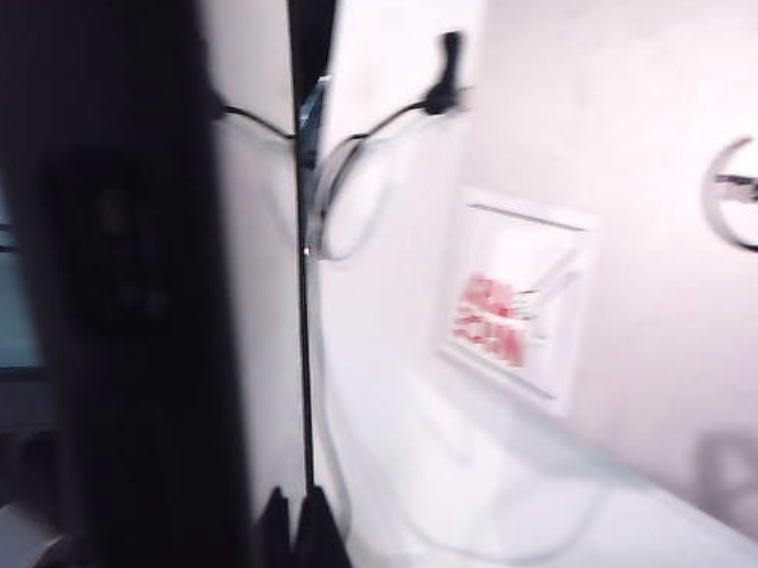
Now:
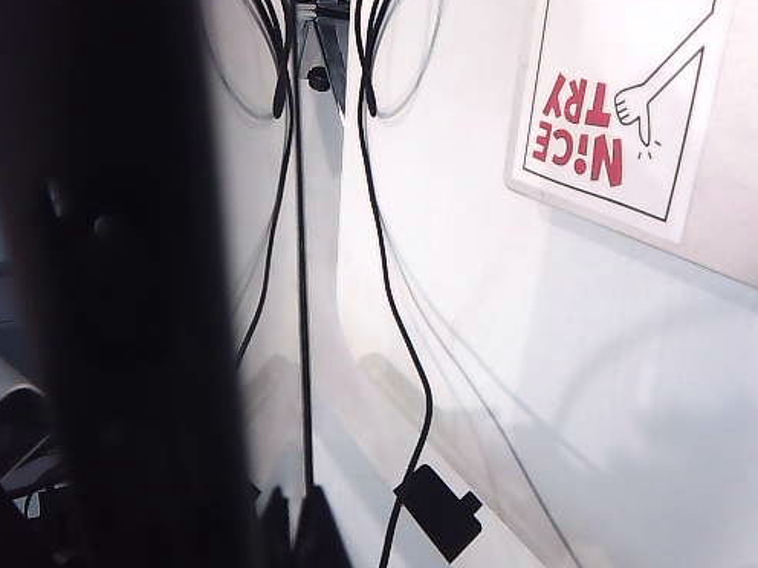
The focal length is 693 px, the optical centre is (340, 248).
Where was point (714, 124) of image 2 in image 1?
[585, 331]
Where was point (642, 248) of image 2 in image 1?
[536, 418]
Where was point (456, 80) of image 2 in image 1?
[395, 255]
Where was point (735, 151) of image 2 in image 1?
[599, 354]
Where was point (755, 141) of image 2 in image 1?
[612, 349]
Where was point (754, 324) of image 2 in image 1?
[617, 491]
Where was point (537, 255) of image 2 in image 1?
[454, 414]
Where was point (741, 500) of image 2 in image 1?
out of view
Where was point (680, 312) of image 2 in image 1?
[564, 475]
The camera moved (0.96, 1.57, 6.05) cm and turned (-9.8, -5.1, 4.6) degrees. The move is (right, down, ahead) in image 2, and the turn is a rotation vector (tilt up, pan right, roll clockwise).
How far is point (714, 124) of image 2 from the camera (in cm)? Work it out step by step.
Same point in image 1: (585, 331)
Lens distortion: small
With the camera's turn undone = (585, 331) rotated by (9.8, 5.1, -4.6) degrees = (657, 190)
Shift in y = 190 - 124 = 66 px
Pixels from centre = 190 - 248 = -58 px
Depth = (focal length * move down - pixels from centre * move ahead) / shift = (693 * 1.57 - (-58) * 6.05) / 66 = (1088.01 - (-350.9)) / 66 = 1438.91 / 66 = 21.8 cm
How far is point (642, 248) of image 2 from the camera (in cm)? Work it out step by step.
Same point in image 1: (536, 418)
Lens distortion: small
With the camera's turn undone = (536, 418) rotated by (9.8, 5.1, -4.6) degrees = (607, 281)
Shift in x = 607 - 642 = -35 px
Pixels from centre = 607 - 340 = 267 px
Depth = (focal length * move right - pixels from centre * move ahead) / shift = (693 * 0.96 - 267 * 6.05) / (-35) = (665.28 - 1615.35) / (-35) = -950.07 / (-35) = 27.1 cm
